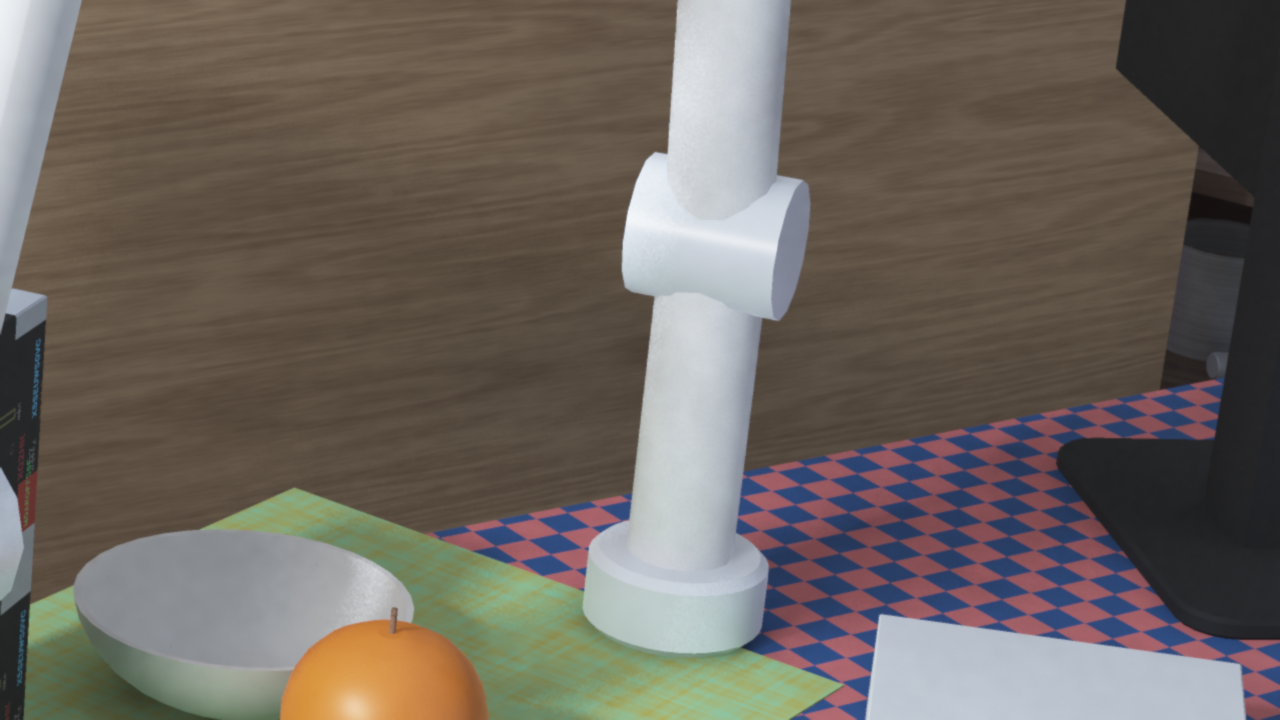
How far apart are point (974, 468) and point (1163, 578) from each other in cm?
15.9

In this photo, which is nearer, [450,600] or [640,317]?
[450,600]

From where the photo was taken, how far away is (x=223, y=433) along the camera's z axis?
214.8cm

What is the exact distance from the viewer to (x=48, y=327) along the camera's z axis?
2.05 meters

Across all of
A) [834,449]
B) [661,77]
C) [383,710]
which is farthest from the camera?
[834,449]

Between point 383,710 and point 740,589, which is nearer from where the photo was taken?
point 383,710

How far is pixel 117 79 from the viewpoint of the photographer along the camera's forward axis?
202.8cm

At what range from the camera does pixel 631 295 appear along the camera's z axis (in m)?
2.30

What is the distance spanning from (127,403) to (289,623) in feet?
1.48

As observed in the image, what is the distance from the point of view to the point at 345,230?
2152 millimetres

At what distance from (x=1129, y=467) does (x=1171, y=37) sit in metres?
0.24

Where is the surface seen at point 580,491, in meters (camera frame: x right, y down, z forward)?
(-0.035, 0.077, 2.325)

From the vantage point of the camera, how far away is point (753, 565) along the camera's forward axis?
1.73 meters

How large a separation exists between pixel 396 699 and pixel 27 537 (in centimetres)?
15.9

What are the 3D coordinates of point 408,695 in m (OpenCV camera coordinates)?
(-0.088, 0.127, 1.504)

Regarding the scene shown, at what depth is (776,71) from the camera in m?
1.63

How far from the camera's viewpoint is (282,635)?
1.67m

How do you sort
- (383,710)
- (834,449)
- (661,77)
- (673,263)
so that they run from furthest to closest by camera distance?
1. (834,449)
2. (661,77)
3. (673,263)
4. (383,710)

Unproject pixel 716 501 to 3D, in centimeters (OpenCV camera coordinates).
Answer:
(3.3, 6.1, 170.3)

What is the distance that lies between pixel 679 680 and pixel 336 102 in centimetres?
53.9

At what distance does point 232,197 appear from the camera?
209.8 centimetres

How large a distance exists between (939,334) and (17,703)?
1015 millimetres
